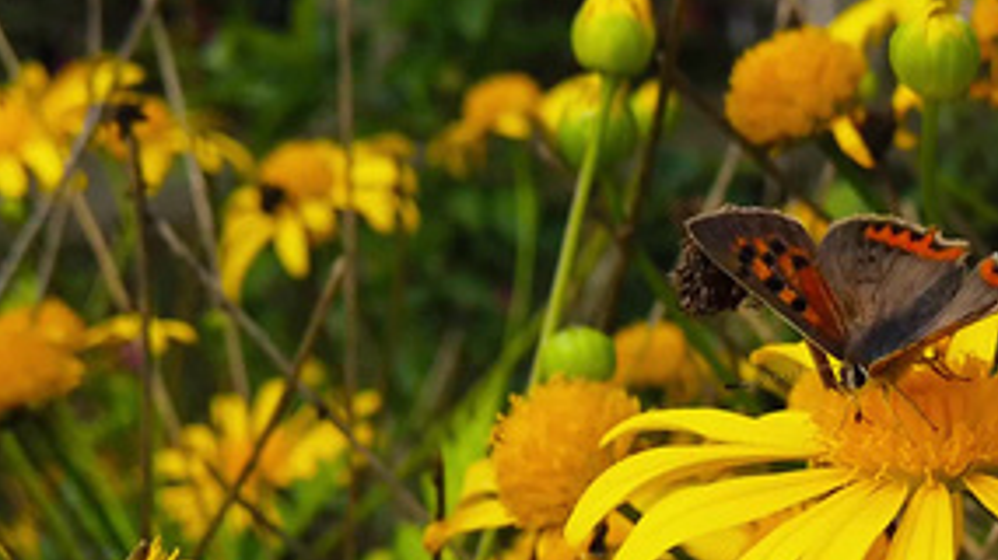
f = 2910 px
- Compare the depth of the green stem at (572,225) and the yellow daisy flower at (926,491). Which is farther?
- My answer is the green stem.
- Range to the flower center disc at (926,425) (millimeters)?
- Estimated at 219 mm.
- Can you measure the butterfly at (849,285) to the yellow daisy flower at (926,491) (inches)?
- approx 0.7 in
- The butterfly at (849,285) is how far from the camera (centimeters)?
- About 21.6 cm.
